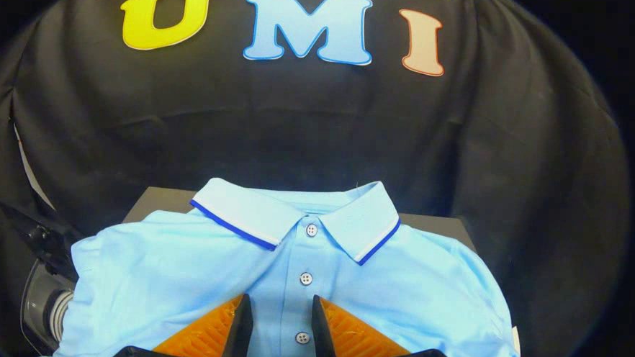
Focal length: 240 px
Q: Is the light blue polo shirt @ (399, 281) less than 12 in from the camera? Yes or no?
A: Yes
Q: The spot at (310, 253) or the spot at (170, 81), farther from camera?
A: spot at (170, 81)
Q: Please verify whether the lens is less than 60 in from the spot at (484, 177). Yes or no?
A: Yes
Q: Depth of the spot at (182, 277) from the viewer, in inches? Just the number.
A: 5.3
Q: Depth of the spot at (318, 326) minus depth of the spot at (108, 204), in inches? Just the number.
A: -20.6
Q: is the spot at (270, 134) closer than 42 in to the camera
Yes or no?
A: Yes
